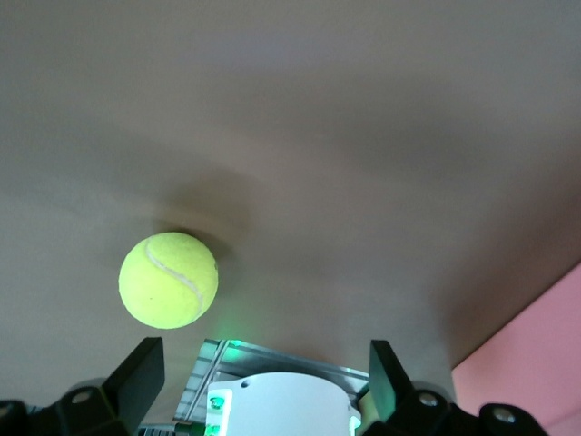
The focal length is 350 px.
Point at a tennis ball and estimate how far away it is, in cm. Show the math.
Pixel: (170, 281)
Edge pixels: (118, 280), (218, 280)
Span in the image = 218 - 118 = 100 px
Real span ≈ 6.6 cm
Depth = focal length × real span / span in the image = 350 × 6.6 / 100 = 23.1 cm
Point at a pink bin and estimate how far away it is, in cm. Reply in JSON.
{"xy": [536, 355], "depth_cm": 27.6}
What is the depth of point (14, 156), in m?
0.224
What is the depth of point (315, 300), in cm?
30.2
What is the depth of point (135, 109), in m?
0.203
